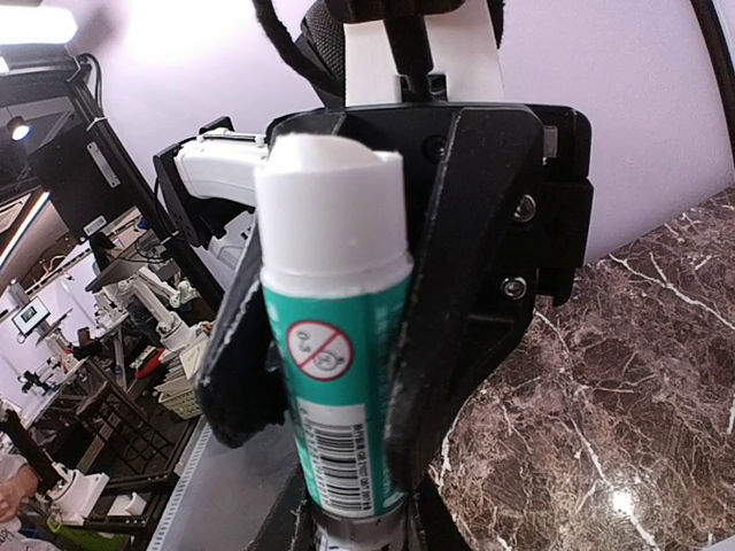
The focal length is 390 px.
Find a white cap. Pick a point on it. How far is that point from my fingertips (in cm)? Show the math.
Where the fingertips would meet: pixel (358, 476), depth ≈ 9.4 cm
White cap: pixel (330, 203), depth ≈ 4.8 cm
Forward = object depth − fingertip depth = 4.8 − 9.4 = -4.6 cm
Right of the fingertips ≈ -0.4 cm
Down from the fingertips ≈ -6.1 cm
Total distance = √(forward² + right² + down²) = √((-4.6)² + (-0.4)² + (-6.1)²) = 7.7 cm
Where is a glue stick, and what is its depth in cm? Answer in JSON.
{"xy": [335, 274], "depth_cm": 5.1}
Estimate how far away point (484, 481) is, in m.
0.363
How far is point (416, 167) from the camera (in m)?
0.101
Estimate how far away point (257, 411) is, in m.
0.064
